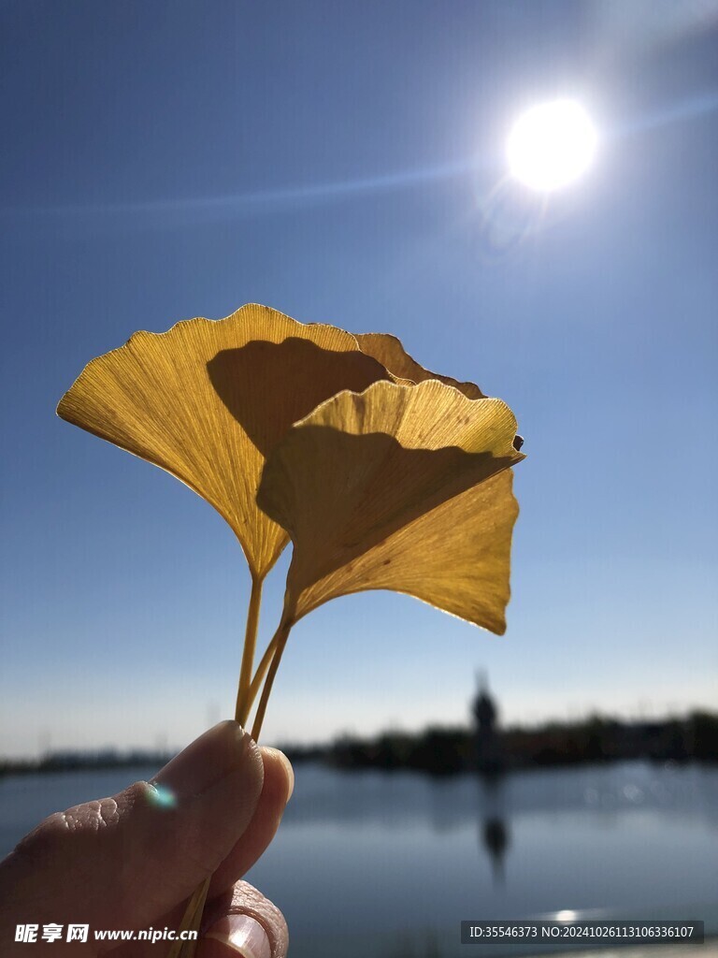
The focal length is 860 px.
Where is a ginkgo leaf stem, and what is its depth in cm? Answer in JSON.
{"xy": [248, 653], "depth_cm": 16.2}
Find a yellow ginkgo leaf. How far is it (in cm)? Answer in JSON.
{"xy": [218, 405], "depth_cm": 16.7}
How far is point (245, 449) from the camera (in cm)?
16.8
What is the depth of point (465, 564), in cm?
17.8
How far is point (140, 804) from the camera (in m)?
0.209
